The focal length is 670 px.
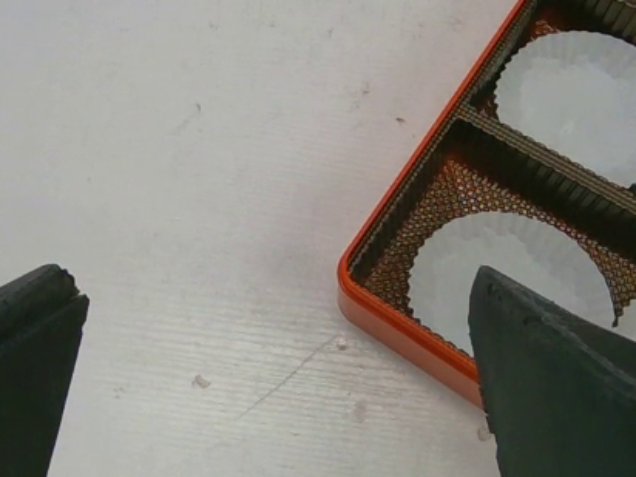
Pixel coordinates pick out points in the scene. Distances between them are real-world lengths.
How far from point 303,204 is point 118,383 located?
0.431 feet

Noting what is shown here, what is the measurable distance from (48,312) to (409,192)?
8.48 inches

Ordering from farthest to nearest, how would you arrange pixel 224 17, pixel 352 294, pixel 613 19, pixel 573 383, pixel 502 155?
pixel 224 17 > pixel 613 19 > pixel 502 155 > pixel 352 294 > pixel 573 383

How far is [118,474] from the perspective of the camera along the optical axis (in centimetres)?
31.8

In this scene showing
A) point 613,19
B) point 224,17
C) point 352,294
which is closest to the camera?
point 352,294

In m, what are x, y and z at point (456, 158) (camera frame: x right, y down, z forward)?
(0.071, -0.042, 0.348)

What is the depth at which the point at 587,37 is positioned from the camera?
1.183 ft

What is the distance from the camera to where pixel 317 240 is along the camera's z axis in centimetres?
35.3

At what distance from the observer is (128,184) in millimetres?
366

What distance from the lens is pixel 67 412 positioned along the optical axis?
328 mm

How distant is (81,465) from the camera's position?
32.0cm

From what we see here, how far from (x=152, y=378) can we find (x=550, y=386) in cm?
26.2

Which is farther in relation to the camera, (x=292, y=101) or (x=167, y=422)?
(x=292, y=101)

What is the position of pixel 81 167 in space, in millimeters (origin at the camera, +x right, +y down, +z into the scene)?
(-134, -40, 370)

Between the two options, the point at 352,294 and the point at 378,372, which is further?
the point at 378,372

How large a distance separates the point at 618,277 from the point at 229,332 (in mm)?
192

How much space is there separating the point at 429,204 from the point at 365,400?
0.103m

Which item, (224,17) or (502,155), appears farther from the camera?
(224,17)

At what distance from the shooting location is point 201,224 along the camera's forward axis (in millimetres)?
357

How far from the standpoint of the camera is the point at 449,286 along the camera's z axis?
0.333m

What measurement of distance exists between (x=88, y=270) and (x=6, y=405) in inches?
9.85

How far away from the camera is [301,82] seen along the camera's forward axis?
1.259 ft

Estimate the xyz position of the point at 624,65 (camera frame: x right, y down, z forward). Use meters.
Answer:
(0.164, -0.093, 0.359)
